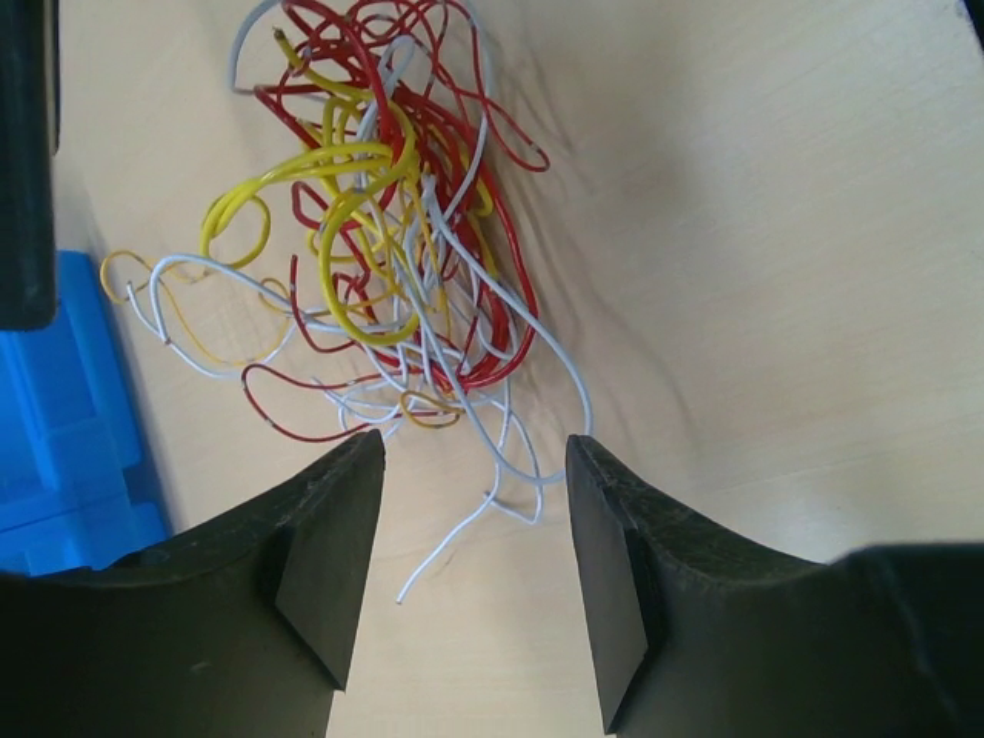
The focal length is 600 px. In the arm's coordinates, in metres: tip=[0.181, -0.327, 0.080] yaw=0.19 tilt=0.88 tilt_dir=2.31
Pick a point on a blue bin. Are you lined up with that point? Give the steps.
Blue bin: pixel (69, 437)
Where the gripper would land, going straight down: (580, 398)
Error right in the image: about -0.263 m
Error up in the image: about -0.039 m
Image right, in the arm's axes = (cos(yaw), sin(yaw)) = (cos(0.19), sin(0.19)) = (0.982, 0.189)
Image up, in the arm's axes = (-sin(yaw), cos(yaw)) = (-0.189, 0.982)
Move = error right * image right + error up * image up = -0.263 * (0.982, 0.189) + (-0.039) * (-0.189, 0.982) = (-0.251, -0.088) m
New position = tip + move = (0.181, -0.327) + (-0.251, -0.088) = (-0.070, -0.415) m
Length of the move = sqrt((-0.251)^2 + (-0.088)^2) = 0.266 m
Lined up (within 0.02 m)? 0.266 >= 0.02, so no
